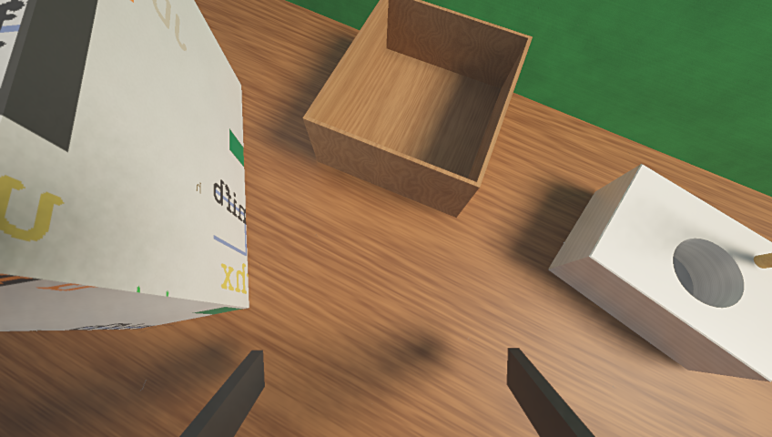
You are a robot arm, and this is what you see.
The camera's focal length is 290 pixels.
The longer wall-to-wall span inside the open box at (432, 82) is 10.0 cm.
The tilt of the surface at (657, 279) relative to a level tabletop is 0 deg.
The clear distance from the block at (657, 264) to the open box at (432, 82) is 5.7 cm.
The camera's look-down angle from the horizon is 70 deg.
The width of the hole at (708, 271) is 3.1 cm.
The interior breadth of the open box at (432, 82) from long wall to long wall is 8.6 cm.
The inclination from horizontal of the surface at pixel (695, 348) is 90 deg.
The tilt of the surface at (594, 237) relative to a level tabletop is 89 deg.
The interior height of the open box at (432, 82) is 3.8 cm.
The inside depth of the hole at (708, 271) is 2.2 cm.
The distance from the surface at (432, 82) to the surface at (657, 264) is 16.1 cm.
